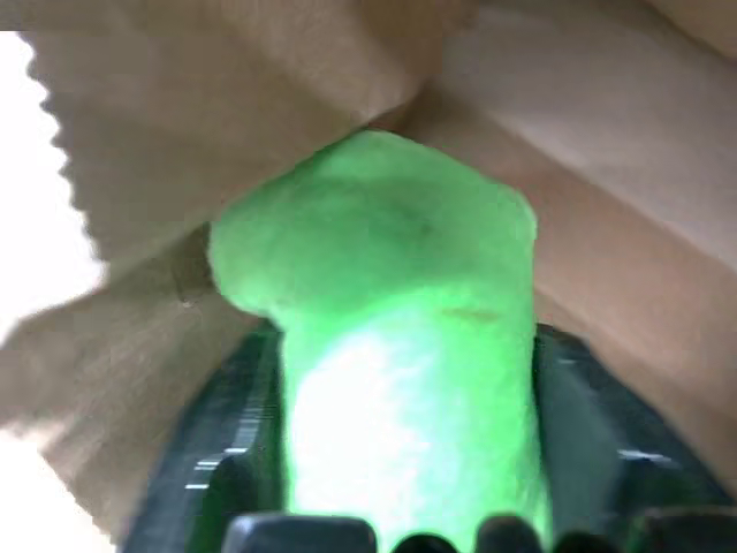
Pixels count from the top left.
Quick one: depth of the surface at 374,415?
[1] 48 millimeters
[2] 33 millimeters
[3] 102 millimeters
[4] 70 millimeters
4
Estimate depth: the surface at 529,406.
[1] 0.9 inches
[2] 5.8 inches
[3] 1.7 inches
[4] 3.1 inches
4
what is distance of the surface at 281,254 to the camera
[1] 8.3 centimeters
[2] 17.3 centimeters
1
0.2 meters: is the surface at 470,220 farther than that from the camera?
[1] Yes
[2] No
2
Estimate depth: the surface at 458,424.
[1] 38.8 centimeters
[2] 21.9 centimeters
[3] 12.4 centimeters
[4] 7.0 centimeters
4
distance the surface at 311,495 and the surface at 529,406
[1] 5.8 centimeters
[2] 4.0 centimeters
2
